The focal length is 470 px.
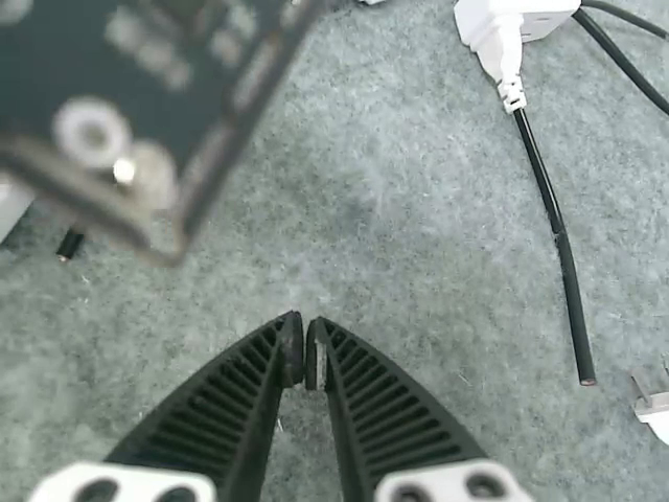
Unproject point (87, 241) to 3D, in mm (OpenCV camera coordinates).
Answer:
(-79, -3, 146)

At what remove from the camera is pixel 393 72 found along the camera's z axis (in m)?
0.204

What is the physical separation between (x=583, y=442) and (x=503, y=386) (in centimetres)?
4.0

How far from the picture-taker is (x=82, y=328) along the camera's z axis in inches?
5.46

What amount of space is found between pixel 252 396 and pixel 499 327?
116 mm

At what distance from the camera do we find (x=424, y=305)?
17.7 centimetres

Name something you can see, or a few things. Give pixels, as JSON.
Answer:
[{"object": "circuit board", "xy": [135, 94]}]

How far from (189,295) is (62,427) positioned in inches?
1.94

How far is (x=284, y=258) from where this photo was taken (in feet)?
0.539

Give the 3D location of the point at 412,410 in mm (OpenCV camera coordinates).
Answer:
(13, 31, 93)

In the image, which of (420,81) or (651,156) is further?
(651,156)

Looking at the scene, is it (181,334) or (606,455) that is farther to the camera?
(606,455)

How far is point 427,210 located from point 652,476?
0.139m

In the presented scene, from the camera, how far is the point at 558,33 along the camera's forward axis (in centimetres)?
24.7

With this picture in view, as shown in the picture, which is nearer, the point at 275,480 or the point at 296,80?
the point at 275,480

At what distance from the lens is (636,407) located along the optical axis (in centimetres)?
19.4

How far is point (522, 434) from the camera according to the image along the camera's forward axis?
0.174 meters

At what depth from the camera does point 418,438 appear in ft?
0.282
